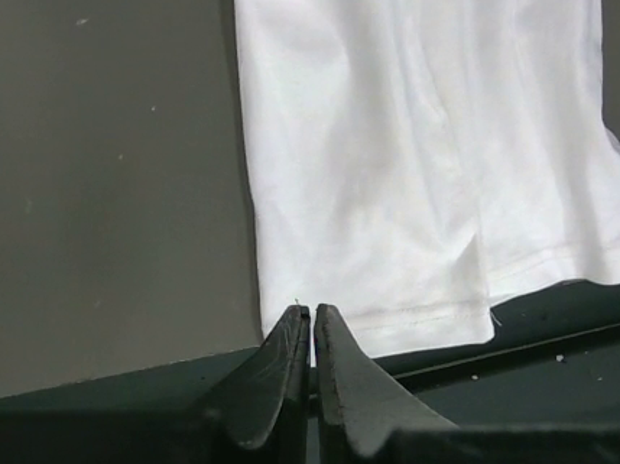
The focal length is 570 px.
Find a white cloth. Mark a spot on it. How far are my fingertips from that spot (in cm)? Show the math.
Where the fingertips would meet: at (311, 319), depth ≈ 14.9 cm
White cloth: at (440, 174), depth ≈ 25.2 cm
Forward = object depth - fingertip depth = 25.2 - 14.9 = 10.3 cm
Right of the fingertips ≈ 5.8 cm
Down from the fingertips ≈ -5.2 cm
Distance = √(forward² + right² + down²) = √(10.3² + 5.8² + (-5.2)²) = 12.9 cm
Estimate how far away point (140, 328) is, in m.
0.24
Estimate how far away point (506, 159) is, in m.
0.27
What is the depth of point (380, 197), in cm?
24.9
